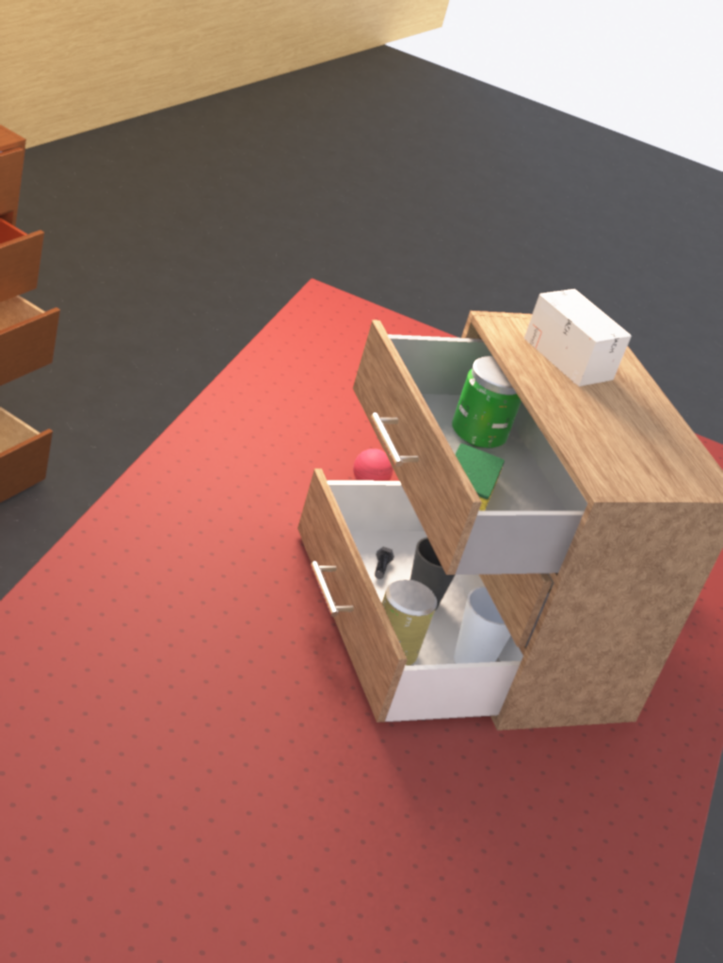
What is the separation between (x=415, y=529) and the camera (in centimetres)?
240.0

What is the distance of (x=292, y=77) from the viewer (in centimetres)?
620.9

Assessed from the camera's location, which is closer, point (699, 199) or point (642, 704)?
point (642, 704)

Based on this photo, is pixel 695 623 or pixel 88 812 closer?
pixel 88 812

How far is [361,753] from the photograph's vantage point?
2.00 m

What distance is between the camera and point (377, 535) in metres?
2.37

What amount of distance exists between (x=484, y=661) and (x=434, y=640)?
0.304 feet

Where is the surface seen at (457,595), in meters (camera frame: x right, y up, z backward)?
(0.148, -0.175, -2.296)

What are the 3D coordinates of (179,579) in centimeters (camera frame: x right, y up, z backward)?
(-26.6, -14.4, -218.9)

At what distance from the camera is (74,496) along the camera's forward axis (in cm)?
368.1

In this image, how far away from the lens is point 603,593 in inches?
78.03

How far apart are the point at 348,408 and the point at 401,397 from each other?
64.7 centimetres

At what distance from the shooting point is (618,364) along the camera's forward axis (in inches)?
83.08

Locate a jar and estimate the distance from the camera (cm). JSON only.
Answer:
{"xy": [486, 405], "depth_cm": 209.9}

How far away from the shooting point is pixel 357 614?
210.3 cm

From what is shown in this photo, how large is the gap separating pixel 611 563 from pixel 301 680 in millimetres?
462

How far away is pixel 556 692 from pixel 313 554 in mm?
432

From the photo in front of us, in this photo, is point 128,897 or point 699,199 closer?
point 128,897

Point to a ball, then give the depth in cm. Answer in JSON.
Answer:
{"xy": [372, 466], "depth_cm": 244.4}
